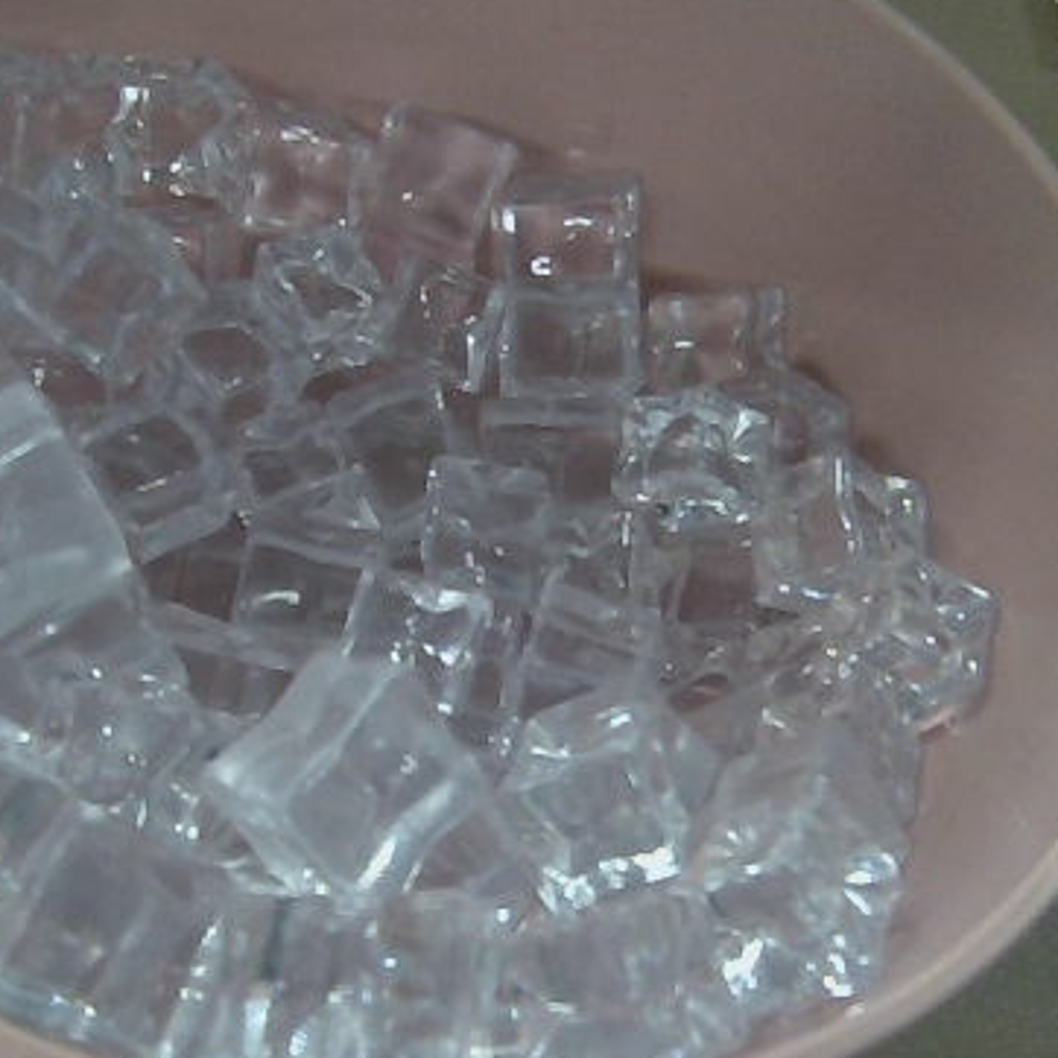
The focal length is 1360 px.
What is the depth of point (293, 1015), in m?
0.138
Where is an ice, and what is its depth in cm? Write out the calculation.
Location: (349, 778)
Endpoints: (273, 707), (426, 851)
Size in pixels = sqrt((426 - 273)^2 + (851 - 707)^2) = 210 px
True size ≈ 2.6 cm
Distance from the camera = focal length * true size / size in pixels = 1360 * 2.6 / 210 = 16.8 cm
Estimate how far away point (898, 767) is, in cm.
19.3
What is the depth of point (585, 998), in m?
0.145
